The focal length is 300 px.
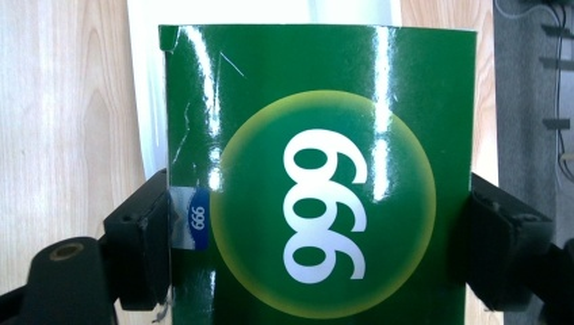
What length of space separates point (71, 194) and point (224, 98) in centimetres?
28.3

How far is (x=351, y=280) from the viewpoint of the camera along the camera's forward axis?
3.01 inches

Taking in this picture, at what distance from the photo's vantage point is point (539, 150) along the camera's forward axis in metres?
1.18

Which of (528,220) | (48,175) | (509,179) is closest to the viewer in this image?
(528,220)

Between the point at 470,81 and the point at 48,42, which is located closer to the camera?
the point at 470,81

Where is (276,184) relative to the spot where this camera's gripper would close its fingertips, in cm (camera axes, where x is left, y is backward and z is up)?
(1.1, 3.8, 0.1)

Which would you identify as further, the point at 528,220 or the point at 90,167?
the point at 90,167

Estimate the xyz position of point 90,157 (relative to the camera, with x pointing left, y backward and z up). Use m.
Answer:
(0.189, -0.281, 0.004)

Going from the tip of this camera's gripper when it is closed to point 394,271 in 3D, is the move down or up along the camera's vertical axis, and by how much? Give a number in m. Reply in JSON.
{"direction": "down", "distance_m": 0.022}

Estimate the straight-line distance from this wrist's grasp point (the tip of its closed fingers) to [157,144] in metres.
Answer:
0.23

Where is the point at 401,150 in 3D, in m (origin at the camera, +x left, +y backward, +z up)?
(-0.029, -0.074, 0.003)

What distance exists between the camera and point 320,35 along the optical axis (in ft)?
0.23

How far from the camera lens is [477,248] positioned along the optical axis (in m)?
0.07

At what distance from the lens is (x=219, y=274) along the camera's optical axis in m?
0.08

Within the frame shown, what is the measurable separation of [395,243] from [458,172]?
0.02 metres

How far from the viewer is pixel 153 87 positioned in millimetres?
293

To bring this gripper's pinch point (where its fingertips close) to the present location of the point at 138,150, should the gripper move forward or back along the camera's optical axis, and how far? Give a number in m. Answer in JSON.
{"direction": "forward", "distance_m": 0.178}

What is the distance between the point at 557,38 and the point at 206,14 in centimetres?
153.1

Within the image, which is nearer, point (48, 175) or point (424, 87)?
point (424, 87)

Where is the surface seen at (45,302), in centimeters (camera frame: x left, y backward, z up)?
(4.1, -4.9, -2.4)

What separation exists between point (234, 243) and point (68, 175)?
279mm

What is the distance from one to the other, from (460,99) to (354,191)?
0.116 feet

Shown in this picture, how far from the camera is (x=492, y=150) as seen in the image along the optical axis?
37.9 cm

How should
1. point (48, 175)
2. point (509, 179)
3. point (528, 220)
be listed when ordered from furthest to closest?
point (509, 179) → point (48, 175) → point (528, 220)

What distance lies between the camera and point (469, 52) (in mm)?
72

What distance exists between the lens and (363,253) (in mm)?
76

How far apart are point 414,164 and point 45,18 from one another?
353 mm
